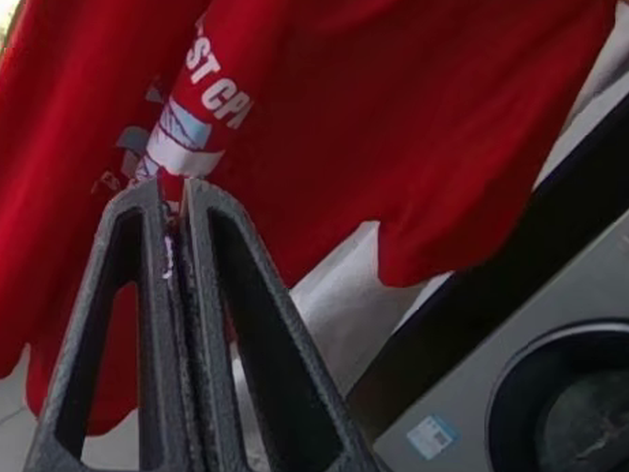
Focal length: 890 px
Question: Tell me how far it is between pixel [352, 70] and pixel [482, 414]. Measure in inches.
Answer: Around 44.7in, point to point.

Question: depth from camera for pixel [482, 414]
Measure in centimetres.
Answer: I'd say 167.9cm.

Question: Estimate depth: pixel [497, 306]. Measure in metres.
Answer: It's 1.676m away.

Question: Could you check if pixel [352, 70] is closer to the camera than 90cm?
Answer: yes

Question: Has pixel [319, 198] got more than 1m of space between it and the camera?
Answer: no

